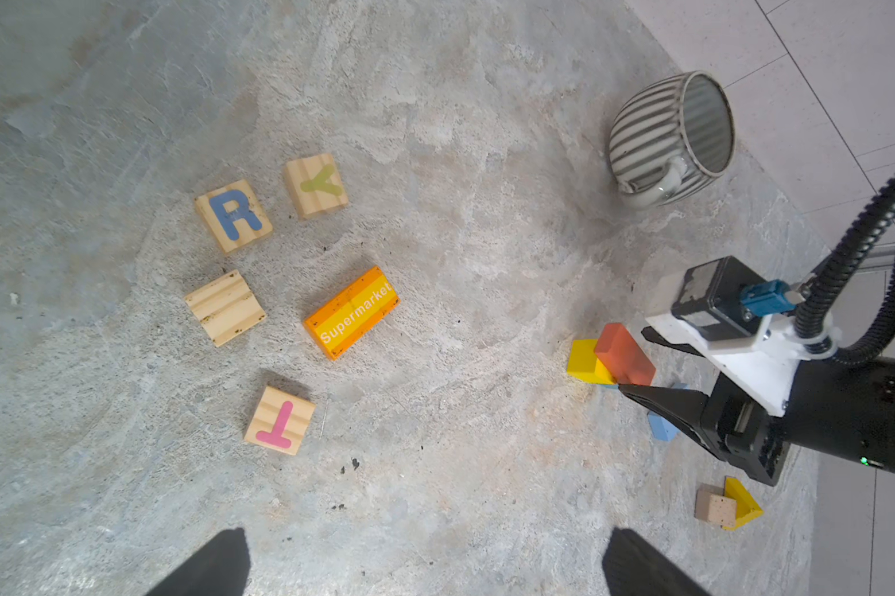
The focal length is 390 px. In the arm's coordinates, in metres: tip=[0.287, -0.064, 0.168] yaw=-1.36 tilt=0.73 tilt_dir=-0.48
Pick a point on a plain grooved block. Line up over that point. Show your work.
Plain grooved block: pixel (223, 304)
Where the gripper would land: (296, 443)
Offset right in the image ≈ -0.041 m
Offset up in the image ≈ 0.073 m
Image right, in the arm's axes = (cos(yaw), sin(yaw)) = (cos(-1.36), sin(-1.36)) = (0.209, -0.978)
Image up, in the arm's axes = (-sin(yaw), cos(yaw)) = (0.978, 0.209)
Move = offset right · image right + offset up · image up = -0.041 · (0.209, -0.978) + 0.073 · (0.978, 0.209) = (0.063, 0.055) m
Goal = tip + move = (0.287, -0.064) + (0.063, 0.055) = (0.350, -0.009) m
Length of the move = √(0.063² + 0.055²) = 0.084 m
Lined up already (within 0.02 m)? 0.084 ≥ 0.02, so no
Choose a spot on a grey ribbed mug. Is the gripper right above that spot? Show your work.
Grey ribbed mug: pixel (670, 144)
Where the gripper would land: (296, 443)
Offset right in the image ≈ 0.287 m
Offset up in the image ≈ 0.212 m
Image right, in the arm's axes = (cos(yaw), sin(yaw)) = (cos(-1.36), sin(-1.36)) = (0.209, -0.978)
Image up, in the arm's axes = (-sin(yaw), cos(yaw)) = (0.978, 0.209)
Move = offset right · image right + offset up · image up = 0.287 · (0.209, -0.978) + 0.212 · (0.978, 0.209) = (0.267, -0.236) m
Goal = tip + move = (0.287, -0.064) + (0.267, -0.236) = (0.554, -0.300) m
Length of the move = √(0.267² + (-0.236)²) = 0.356 m
Lined up (within 0.02 m)? 0.356 ≥ 0.02, so no
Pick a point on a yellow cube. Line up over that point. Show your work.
Yellow cube: pixel (586, 369)
Where the gripper would land: (296, 443)
Offset right in the image ≈ 0.235 m
Offset up in the image ≈ 0.035 m
Image right, in the arm's axes = (cos(yaw), sin(yaw)) = (cos(-1.36), sin(-1.36)) = (0.209, -0.978)
Image up, in the arm's axes = (-sin(yaw), cos(yaw)) = (0.978, 0.209)
Move = offset right · image right + offset up · image up = 0.235 · (0.209, -0.978) + 0.035 · (0.978, 0.209) = (0.083, -0.223) m
Goal = tip + move = (0.287, -0.064) + (0.083, -0.223) = (0.370, -0.287) m
Length of the move = √(0.083² + (-0.223)²) = 0.238 m
Lined up already (within 0.02 m)? 0.238 ≥ 0.02, so no
